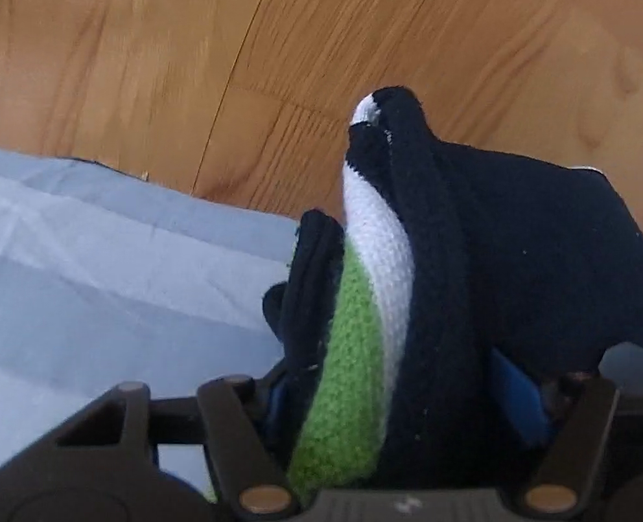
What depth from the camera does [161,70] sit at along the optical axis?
0.848 ft

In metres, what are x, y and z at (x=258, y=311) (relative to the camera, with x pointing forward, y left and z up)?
(0.250, 0.033, -0.026)

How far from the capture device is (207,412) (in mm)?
87

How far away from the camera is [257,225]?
309 mm

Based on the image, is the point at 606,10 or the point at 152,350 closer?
the point at 152,350

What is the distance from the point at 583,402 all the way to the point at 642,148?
32.6cm

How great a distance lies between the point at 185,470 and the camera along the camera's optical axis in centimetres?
16.2

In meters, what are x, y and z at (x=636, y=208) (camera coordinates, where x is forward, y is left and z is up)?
(0.339, -0.261, 0.043)

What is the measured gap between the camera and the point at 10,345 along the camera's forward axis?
0.17 m

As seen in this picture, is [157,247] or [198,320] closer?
[198,320]

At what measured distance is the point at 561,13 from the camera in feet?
0.81

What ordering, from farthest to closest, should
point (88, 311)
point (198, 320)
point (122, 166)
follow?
point (122, 166)
point (198, 320)
point (88, 311)

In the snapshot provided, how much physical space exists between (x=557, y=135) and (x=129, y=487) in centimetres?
33.5

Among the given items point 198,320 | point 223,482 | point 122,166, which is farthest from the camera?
point 122,166

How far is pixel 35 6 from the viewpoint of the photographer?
0.22 meters

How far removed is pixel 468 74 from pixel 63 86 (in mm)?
255

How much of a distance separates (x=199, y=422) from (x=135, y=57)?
9.28 inches

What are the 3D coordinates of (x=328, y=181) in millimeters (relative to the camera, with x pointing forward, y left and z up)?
(315, -4, 52)

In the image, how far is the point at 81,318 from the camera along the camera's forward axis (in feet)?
0.65

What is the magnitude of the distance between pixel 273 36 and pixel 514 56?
0.497 ft

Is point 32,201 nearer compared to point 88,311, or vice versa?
point 88,311

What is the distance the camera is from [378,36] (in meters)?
0.26

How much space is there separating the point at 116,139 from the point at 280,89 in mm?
108
